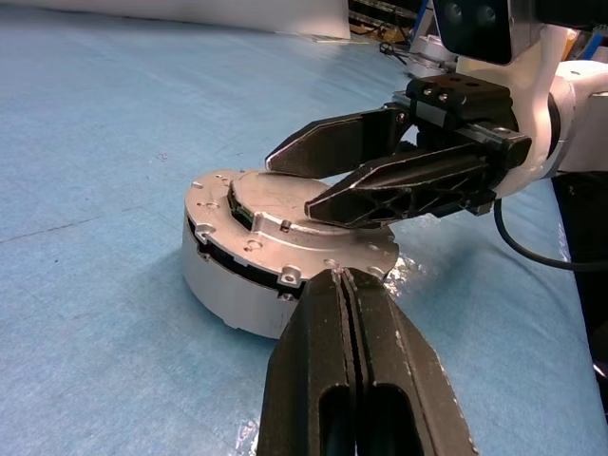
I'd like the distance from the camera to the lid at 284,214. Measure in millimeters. The depth is 141 millimeters.
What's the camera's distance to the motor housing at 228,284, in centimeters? Roughly 13.3 centimeters.
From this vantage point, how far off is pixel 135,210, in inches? 7.7 inches, roughly.
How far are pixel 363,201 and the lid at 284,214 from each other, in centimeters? It comes to 3.0 centimeters.
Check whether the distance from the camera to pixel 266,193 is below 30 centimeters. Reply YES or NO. YES
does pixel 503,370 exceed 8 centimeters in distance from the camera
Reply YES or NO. YES
